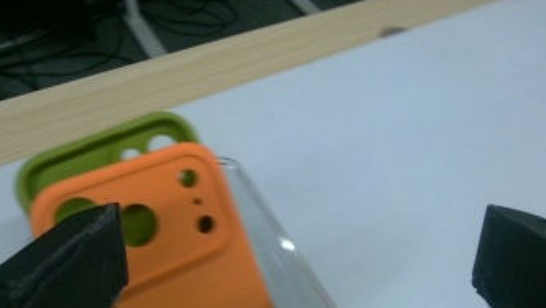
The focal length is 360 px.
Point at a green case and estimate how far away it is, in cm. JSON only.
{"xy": [160, 129], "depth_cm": 16.6}
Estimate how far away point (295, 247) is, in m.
0.240
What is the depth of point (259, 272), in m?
0.163
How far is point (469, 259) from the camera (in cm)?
24.5
